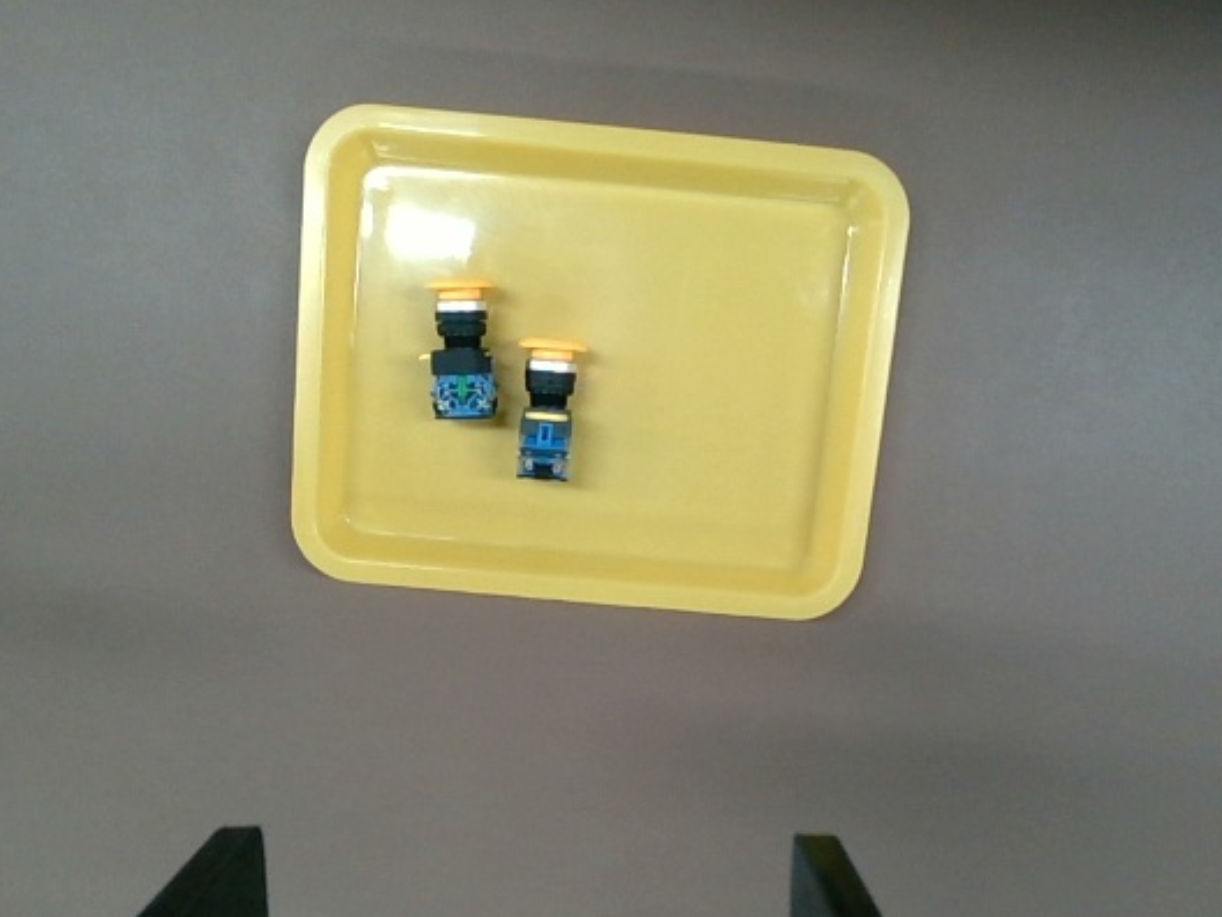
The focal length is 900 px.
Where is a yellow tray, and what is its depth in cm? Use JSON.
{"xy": [720, 269], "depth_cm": 52.3}
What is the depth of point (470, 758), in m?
0.57
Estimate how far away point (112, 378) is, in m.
0.53
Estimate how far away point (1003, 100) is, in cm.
50.8
